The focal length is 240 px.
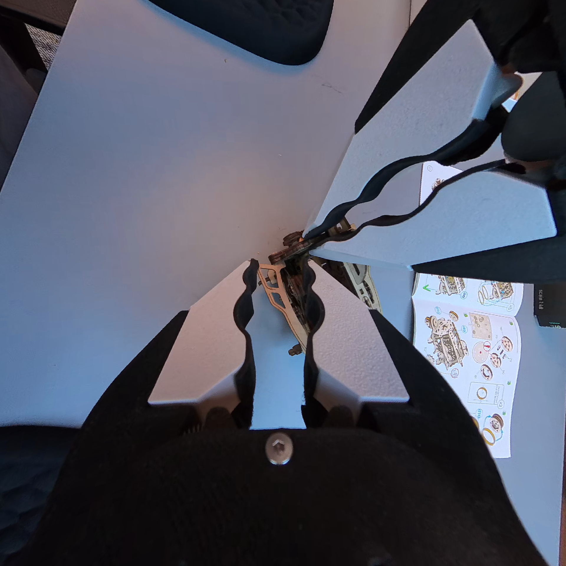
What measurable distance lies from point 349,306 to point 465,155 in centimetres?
7.3

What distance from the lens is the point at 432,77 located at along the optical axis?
0.07 m

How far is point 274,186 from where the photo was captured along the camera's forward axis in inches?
8.41

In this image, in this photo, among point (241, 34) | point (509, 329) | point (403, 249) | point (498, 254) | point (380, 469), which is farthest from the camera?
point (509, 329)

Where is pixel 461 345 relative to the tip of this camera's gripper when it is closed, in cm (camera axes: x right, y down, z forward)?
(18.5, 7.8, 9.2)

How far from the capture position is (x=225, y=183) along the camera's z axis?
0.20m

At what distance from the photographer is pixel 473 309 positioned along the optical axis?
258 millimetres

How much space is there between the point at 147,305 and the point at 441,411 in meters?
0.19

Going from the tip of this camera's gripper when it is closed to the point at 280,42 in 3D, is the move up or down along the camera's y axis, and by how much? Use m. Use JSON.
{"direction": "up", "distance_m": 0.199}

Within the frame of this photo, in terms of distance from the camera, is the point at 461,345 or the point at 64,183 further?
the point at 461,345

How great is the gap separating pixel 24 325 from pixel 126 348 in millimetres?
64

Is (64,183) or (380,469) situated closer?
(380,469)

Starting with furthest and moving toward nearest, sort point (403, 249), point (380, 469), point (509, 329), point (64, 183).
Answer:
point (509, 329) → point (64, 183) → point (403, 249) → point (380, 469)

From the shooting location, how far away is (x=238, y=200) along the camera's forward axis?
0.671 ft

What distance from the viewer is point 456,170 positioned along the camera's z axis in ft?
0.89

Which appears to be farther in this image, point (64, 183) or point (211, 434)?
point (64, 183)

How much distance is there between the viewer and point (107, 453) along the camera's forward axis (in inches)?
2.08

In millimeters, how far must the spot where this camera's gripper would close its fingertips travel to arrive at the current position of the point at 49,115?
202

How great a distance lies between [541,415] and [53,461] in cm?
45.6

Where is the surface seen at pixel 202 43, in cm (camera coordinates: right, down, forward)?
(-7.0, -20.8, 20.7)

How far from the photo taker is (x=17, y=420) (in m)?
0.16

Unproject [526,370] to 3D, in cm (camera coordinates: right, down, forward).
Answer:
(27.9, 10.1, 27.2)

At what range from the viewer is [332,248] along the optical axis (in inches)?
4.84

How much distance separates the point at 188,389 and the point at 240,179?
7.28 inches

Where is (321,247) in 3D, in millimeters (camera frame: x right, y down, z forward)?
(21, -20, 131)

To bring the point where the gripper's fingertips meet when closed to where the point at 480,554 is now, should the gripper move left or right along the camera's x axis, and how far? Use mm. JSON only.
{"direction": "right", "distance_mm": 33}

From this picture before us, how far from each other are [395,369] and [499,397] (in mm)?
291
